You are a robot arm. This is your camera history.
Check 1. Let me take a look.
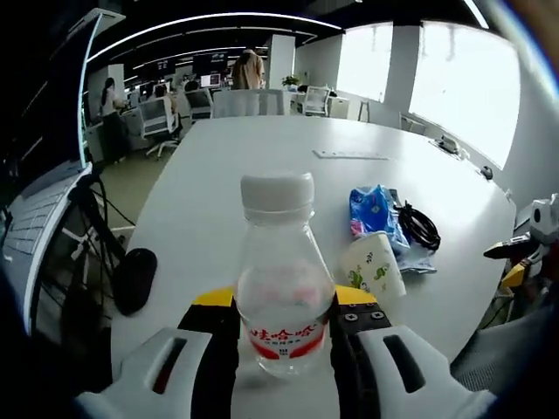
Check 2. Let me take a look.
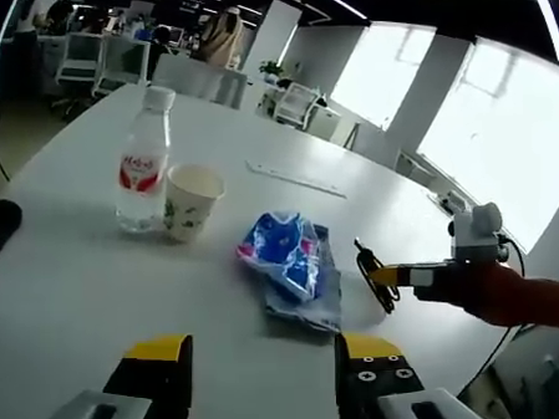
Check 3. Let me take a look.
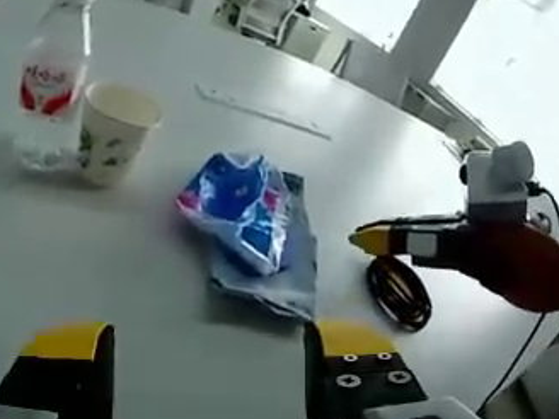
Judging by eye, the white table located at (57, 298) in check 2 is 17.1 centimeters from the camera.
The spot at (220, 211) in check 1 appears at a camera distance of 30.6 centimeters.
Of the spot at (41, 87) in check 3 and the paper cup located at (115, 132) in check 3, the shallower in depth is the spot at (41, 87) in check 3.
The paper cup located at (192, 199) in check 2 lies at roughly 27.6 centimeters from the camera.
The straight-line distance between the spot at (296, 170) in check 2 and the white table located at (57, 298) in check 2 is 63.0 centimeters.
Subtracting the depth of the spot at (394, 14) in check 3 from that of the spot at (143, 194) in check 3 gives -285.0 centimeters.
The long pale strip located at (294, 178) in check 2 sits 65.8 centimeters from the camera.
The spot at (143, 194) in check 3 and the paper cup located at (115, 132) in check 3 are 8.2 centimeters apart.
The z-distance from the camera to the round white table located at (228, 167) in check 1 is 43.1 centimeters.
